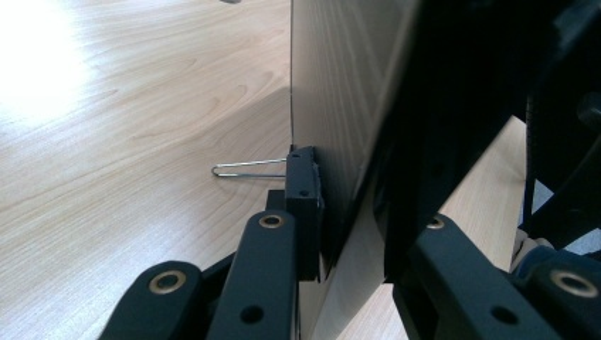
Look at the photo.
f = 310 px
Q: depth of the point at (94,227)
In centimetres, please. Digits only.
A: 21.7
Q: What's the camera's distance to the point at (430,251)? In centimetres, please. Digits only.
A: 6.6
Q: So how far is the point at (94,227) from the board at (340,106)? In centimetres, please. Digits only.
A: 22.0
